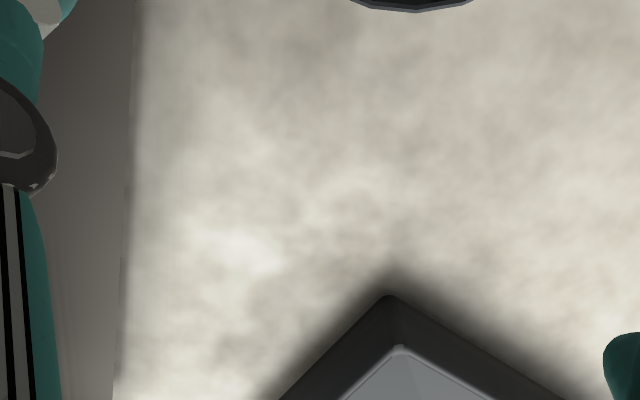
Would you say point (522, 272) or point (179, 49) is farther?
point (522, 272)

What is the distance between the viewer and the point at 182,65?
0.932 ft

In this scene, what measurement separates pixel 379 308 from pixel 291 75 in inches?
6.14

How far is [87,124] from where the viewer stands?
196 millimetres

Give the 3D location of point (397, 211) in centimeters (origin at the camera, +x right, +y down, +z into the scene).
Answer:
(4.6, 0.7, 33.0)

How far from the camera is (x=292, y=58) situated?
0.284 metres

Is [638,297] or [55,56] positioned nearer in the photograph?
[55,56]

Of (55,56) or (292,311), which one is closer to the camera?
(55,56)

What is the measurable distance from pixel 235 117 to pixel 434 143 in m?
0.111

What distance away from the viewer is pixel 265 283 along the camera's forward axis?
0.353m

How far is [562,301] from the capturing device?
0.368m

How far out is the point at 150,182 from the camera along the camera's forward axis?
31.6cm

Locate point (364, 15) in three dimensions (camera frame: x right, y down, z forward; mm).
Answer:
(22, -91, 275)

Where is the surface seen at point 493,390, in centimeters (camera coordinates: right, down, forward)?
(10.8, 11.8, 34.4)

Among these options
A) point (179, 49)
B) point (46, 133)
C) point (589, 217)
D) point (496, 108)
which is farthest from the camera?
point (589, 217)

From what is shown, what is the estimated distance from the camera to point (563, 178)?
0.323m

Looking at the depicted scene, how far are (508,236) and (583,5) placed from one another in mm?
137

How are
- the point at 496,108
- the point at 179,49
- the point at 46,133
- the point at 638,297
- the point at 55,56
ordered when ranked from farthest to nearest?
1. the point at 638,297
2. the point at 496,108
3. the point at 179,49
4. the point at 55,56
5. the point at 46,133

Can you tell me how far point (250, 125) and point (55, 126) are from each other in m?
0.143

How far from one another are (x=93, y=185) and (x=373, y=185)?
0.520 feet

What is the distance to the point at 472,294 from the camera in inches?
14.26

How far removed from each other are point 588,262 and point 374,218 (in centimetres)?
14.3

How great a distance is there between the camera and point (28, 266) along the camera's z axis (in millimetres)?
54
